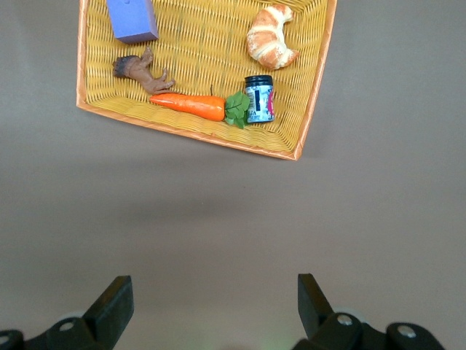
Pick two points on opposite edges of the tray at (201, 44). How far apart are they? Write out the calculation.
Physical size: about 39.2 cm
Edge pixels: (77, 73), (321, 80)
Size in the image = sqrt((321 - 77)^2 + (80 - 73)^2) = 244 px
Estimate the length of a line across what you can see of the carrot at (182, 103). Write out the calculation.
Physical size: about 13.7 cm
Edge pixels: (150, 99), (224, 110)
Size in the image = sqrt((224 - 150)^2 + (110 - 99)^2) = 75 px
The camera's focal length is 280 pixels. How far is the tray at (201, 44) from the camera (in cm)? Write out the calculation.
Depth = focal length * physical size / size in the image = 280 * 39.2 / 244 = 45.0 cm
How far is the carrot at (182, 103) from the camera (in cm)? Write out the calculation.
Depth = focal length * physical size / size in the image = 280 * 13.7 / 75 = 51.1 cm
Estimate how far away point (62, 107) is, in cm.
52.8
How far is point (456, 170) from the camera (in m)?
0.52
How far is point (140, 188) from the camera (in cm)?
54.7
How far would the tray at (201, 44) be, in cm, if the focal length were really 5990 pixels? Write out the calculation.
Depth = focal length * physical size / size in the image = 5990 * 39.2 / 244 = 962.3 cm
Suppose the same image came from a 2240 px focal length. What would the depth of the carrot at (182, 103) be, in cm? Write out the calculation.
Depth = focal length * physical size / size in the image = 2240 * 13.7 / 75 = 409.2 cm
